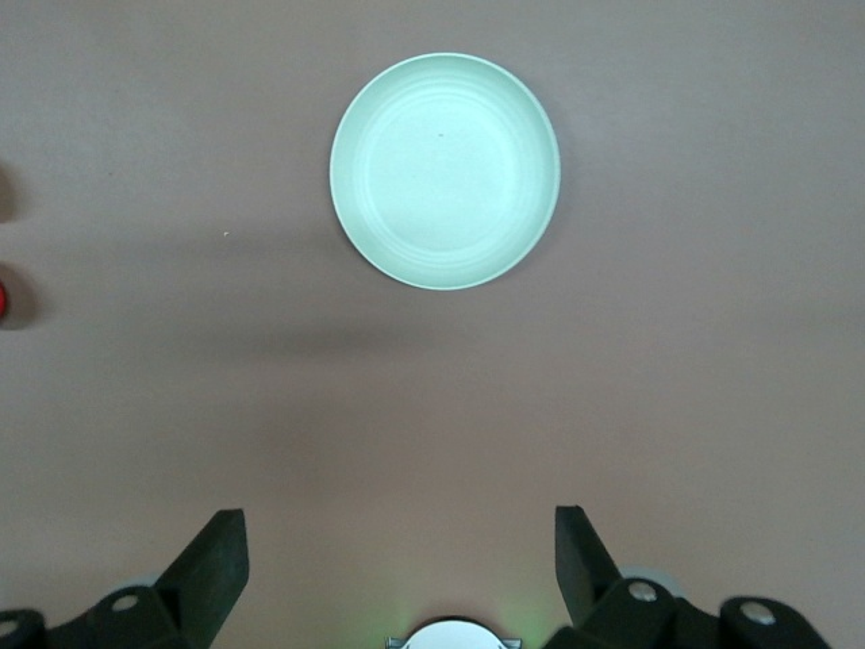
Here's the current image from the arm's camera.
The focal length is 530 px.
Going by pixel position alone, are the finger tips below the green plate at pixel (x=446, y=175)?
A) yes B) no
A) yes
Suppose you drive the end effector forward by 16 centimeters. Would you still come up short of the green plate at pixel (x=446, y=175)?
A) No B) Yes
B) Yes
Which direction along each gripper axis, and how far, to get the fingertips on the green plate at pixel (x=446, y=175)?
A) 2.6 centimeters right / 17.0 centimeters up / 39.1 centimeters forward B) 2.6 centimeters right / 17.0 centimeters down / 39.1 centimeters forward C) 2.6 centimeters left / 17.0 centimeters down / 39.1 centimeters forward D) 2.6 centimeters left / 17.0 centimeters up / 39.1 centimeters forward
A) 2.6 centimeters right / 17.0 centimeters up / 39.1 centimeters forward
